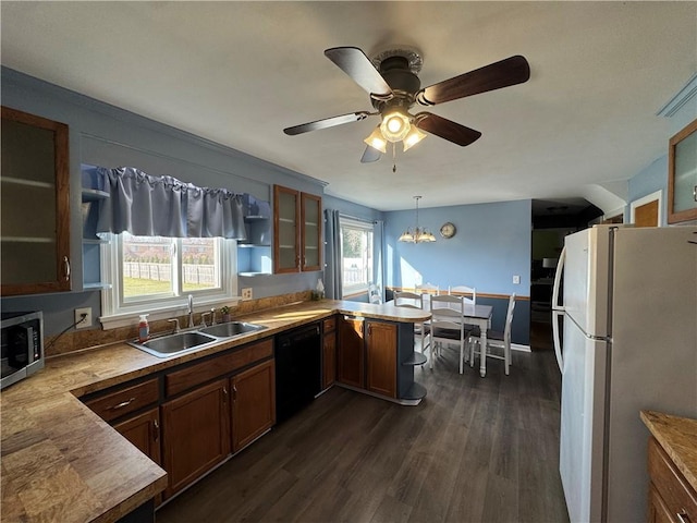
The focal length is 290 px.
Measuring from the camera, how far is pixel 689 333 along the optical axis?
1.14 m

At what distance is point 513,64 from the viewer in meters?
0.97

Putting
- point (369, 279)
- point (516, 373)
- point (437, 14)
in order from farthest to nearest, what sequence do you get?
1. point (369, 279)
2. point (516, 373)
3. point (437, 14)

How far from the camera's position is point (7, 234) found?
1341 millimetres

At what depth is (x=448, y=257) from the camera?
536 centimetres

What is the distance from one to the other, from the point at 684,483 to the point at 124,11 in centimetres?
251

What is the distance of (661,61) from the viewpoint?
1305mm

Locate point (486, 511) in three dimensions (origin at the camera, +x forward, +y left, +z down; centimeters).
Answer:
(167, -80, 145)

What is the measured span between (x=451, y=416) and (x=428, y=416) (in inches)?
8.4

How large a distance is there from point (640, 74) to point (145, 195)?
2957mm

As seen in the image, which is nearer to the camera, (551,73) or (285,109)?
(551,73)

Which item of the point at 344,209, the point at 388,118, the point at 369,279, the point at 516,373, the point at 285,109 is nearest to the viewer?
the point at 388,118

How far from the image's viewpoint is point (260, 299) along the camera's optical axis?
9.98 feet

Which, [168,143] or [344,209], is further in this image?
[344,209]

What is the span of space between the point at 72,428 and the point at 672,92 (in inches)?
124

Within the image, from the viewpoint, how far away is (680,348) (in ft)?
3.78

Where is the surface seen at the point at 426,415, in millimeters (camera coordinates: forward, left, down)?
(2650, -718, 1422)

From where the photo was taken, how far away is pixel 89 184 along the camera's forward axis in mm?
1835

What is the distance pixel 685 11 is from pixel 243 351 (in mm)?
2727

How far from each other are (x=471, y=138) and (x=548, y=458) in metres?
2.31

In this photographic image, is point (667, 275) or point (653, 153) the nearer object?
point (667, 275)

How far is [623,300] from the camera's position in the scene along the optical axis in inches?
47.0

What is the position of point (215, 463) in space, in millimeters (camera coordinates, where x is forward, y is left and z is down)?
(1928, 895, 1356)
